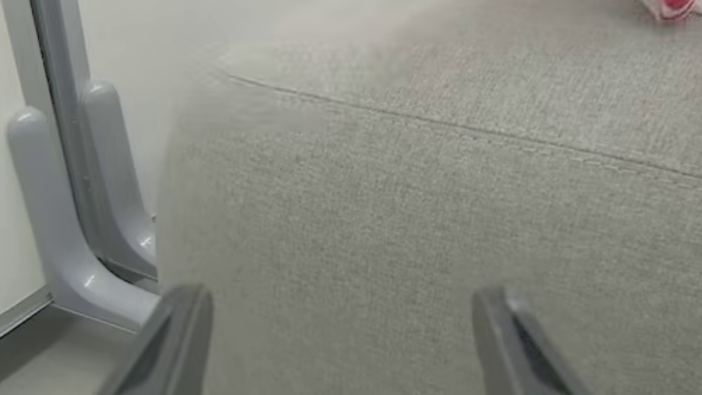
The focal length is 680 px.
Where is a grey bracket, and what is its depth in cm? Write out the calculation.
Position in the image: (93, 293)
Endpoints: (7, 135), (121, 327)
Size in pixels = √((121 - 7)² + (327 - 135)²) = 223 px
True size ≈ 18.8 cm
Distance = focal length · true size / size in pixels = 680 · 18.8 / 223 = 57.3 cm
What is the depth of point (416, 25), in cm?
35.4
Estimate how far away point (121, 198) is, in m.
0.671
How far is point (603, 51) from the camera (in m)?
0.308
